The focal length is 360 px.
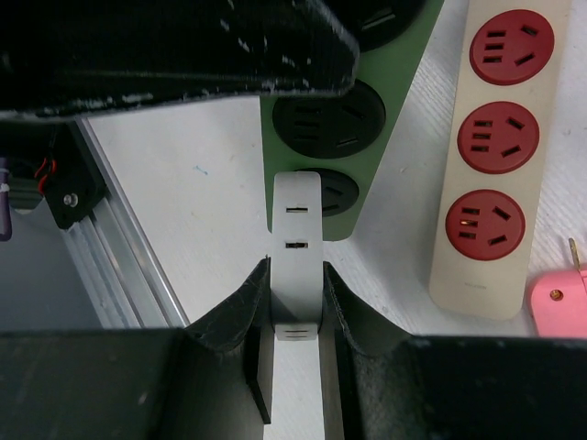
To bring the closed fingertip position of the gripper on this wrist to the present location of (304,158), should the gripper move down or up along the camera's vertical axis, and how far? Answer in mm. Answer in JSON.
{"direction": "up", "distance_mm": 42}

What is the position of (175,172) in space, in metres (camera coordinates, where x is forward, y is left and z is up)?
(0.307, 0.107, 0.045)

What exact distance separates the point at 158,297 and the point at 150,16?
0.28m

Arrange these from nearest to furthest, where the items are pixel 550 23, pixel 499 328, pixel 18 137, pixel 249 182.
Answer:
pixel 550 23
pixel 499 328
pixel 249 182
pixel 18 137

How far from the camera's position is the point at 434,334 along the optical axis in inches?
8.63

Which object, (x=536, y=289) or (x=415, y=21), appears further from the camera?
(x=536, y=289)

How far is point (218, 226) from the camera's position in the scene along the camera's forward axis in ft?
0.95

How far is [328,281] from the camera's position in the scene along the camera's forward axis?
4.49 inches

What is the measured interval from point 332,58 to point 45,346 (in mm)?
75

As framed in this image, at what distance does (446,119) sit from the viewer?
21.8 centimetres

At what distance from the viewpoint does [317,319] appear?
86 millimetres

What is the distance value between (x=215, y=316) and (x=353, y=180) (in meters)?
0.08

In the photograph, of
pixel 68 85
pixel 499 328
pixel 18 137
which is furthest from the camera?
pixel 18 137

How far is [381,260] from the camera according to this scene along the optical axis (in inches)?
9.25

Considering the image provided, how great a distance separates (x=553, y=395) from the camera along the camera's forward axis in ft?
0.10

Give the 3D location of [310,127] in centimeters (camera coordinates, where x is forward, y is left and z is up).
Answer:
(11.6, -0.3, 3.1)

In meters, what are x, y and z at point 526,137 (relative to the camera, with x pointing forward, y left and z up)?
(0.174, -0.110, 0.043)

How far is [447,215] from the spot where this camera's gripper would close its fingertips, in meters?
0.09

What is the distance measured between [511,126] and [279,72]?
0.478 ft

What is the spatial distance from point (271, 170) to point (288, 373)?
0.17m

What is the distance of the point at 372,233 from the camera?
9.33 inches

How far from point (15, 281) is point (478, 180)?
0.48 metres

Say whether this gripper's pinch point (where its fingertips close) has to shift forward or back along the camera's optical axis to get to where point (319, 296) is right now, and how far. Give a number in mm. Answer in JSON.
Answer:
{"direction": "back", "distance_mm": 43}

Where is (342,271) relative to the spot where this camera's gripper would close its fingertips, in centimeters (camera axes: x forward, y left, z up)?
(9.6, -3.0, -1.3)

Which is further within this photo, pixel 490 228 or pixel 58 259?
pixel 58 259

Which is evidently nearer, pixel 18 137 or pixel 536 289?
pixel 536 289

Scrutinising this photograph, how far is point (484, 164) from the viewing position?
181 millimetres
